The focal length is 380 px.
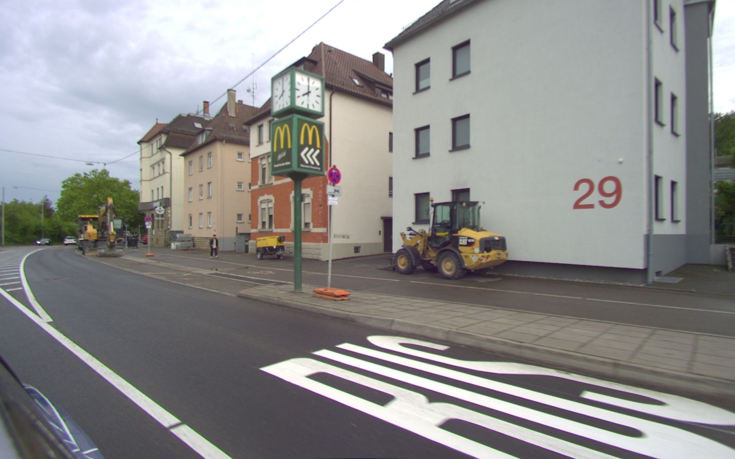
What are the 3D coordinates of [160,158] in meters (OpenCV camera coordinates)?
(-26.45, -8.89, 50.11)

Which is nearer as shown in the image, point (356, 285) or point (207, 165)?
point (356, 285)

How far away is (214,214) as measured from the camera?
34.9m

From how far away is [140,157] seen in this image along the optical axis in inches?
2200

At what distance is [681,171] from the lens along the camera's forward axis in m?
12.9

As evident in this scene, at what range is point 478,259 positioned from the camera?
1178 centimetres

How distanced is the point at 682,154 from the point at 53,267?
27.1 m

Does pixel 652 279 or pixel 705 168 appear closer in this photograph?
pixel 652 279

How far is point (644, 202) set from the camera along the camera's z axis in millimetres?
10323

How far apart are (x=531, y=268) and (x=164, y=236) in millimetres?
47299

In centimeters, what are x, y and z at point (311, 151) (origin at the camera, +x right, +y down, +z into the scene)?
(-121, -182, 930)

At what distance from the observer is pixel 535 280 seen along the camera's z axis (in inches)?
465

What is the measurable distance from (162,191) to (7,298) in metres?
43.6

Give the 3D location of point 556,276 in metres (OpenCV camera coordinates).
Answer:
(6.36, 1.53, 12.45)

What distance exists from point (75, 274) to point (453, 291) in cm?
1490

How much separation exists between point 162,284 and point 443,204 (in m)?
9.41

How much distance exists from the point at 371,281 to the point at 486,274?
168 inches

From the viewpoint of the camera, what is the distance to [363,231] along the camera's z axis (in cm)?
2355

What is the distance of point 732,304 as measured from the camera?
782 centimetres

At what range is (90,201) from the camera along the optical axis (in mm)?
72736

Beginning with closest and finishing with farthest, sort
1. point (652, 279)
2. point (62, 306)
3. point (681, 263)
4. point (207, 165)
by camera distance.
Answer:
point (62, 306), point (652, 279), point (681, 263), point (207, 165)

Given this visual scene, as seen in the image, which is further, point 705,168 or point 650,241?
point 705,168

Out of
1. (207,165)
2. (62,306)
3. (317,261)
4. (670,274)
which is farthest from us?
(207,165)
